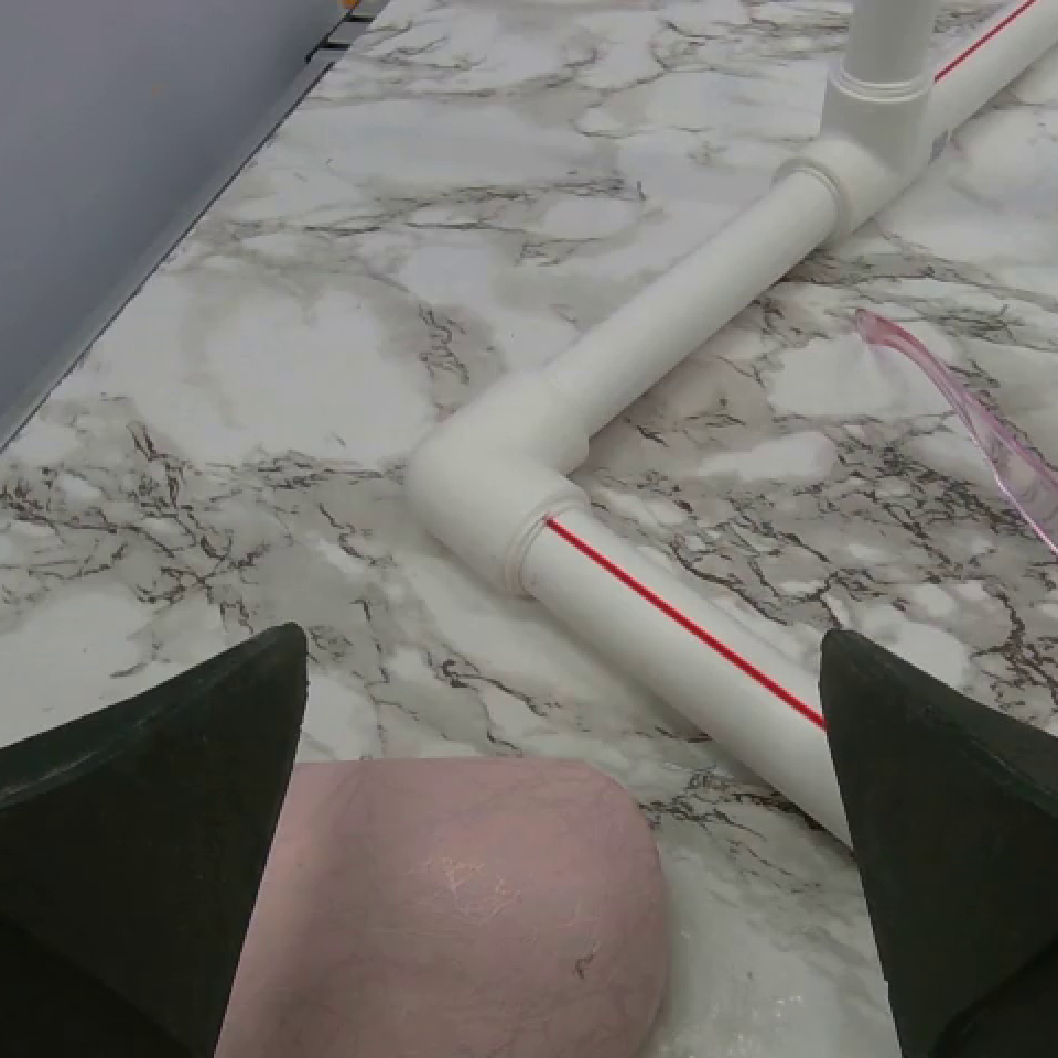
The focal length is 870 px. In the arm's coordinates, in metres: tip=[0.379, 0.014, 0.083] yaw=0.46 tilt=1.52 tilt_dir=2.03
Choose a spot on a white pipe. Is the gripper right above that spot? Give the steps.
White pipe: pixel (649, 336)
Spot straight below the gripper: (579, 745)
Error right in the image: about 0.018 m
Error up in the image: about 0.125 m
Image right, in the arm's axes = (cos(yaw), sin(yaw)) = (cos(0.46), sin(0.46)) = (0.896, 0.444)
Image up, in the arm's axes = (-sin(yaw), cos(yaw)) = (-0.444, 0.896)
Move = error right * image right + error up * image up = 0.018 * (0.896, 0.444) + 0.125 * (-0.444, 0.896) = (-0.039, 0.120) m
Goal = tip + move = (0.379, 0.014) + (-0.039, 0.120) = (0.340, 0.134) m
Length of the move = sqrt((-0.039)^2 + 0.120^2) = 0.126 m
Lined up (within 0.02 m)? 0.126 >= 0.02, so no
